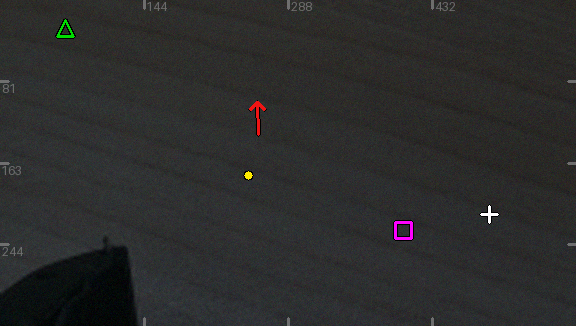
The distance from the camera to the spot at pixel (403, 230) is 106 mm.
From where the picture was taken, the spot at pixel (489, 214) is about 105 mm away.
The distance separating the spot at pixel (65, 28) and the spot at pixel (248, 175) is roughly 51 mm.
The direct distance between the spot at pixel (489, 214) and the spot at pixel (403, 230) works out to 14 mm.
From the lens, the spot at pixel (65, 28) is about 140 mm away.
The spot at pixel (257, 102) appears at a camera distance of 124 mm.
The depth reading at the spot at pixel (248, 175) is 116 mm.
